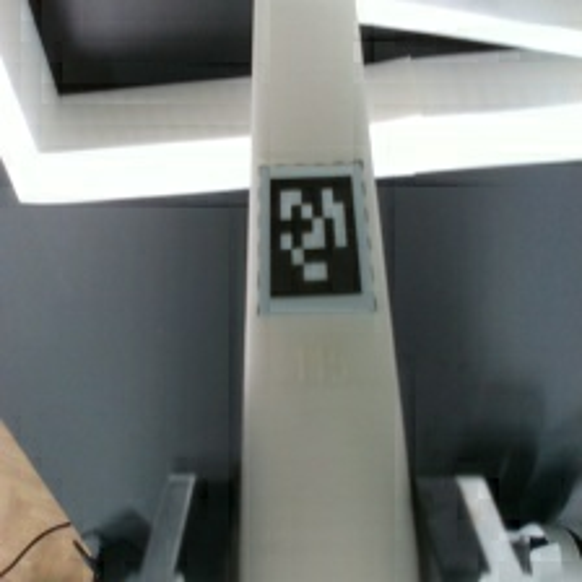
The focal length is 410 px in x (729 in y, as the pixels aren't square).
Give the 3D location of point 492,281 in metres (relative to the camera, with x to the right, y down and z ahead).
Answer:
(0.150, -0.002, 0.313)

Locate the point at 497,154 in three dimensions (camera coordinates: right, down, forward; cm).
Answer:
(10.9, -4.0, 22.2)

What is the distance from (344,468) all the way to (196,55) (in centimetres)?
19.1

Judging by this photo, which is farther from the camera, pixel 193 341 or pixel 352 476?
pixel 193 341

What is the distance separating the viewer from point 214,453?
428 millimetres

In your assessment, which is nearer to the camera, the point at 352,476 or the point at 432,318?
the point at 352,476

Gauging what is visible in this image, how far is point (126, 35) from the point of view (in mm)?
225

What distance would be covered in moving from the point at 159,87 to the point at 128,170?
0.110 feet

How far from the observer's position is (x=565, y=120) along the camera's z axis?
0.699ft

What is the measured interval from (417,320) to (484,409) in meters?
0.110

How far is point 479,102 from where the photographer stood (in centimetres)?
21.4

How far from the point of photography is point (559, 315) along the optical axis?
1.085ft

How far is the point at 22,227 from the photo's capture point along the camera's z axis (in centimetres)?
28.8

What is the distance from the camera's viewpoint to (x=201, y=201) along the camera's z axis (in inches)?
10.98

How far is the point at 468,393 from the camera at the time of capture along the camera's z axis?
0.379m

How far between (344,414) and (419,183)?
0.213m

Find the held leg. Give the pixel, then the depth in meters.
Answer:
(318, 339), 0.082 meters

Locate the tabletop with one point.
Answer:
[136, 310]

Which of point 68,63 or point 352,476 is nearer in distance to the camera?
point 352,476
